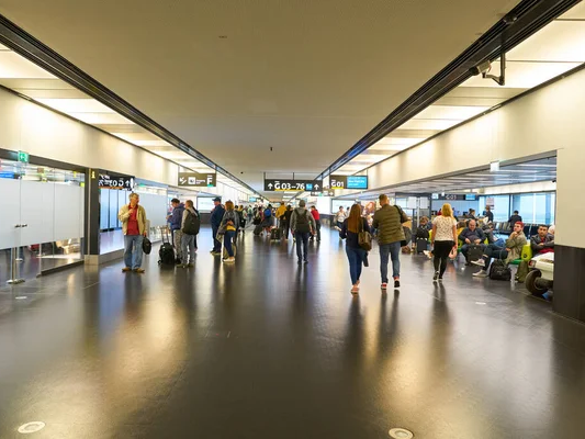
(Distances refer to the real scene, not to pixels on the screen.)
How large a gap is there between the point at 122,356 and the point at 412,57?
5.22m

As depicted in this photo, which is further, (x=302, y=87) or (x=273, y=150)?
(x=273, y=150)

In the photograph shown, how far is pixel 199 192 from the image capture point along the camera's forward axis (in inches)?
1237

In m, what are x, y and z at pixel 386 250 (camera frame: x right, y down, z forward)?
(1.80, 0.60, 8.43)

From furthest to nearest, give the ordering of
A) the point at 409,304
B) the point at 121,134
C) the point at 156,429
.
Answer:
the point at 121,134
the point at 409,304
the point at 156,429

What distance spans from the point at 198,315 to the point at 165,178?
1440 cm

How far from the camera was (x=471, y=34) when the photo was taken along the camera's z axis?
5287mm

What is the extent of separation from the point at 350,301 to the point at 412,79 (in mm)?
3753

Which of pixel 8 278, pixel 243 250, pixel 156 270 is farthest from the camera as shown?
pixel 243 250

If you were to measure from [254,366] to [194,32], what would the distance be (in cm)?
387

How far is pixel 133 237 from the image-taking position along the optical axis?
1018cm

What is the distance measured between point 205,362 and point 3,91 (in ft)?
22.6

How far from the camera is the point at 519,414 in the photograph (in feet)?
11.3

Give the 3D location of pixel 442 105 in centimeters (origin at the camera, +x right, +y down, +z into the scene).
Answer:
(321, -243, 949)

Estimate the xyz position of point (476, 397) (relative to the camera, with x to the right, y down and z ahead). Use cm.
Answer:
(154, 150, 372)

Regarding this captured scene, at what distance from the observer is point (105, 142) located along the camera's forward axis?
41.4ft

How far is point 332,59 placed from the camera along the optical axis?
6152mm

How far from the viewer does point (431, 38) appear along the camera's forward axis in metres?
5.42

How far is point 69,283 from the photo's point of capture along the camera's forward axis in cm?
877

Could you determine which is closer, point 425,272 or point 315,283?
point 315,283

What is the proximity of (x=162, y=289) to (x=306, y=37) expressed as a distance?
17.2 feet

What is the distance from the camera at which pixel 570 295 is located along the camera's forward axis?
6.66 meters

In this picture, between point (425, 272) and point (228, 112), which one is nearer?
point (228, 112)
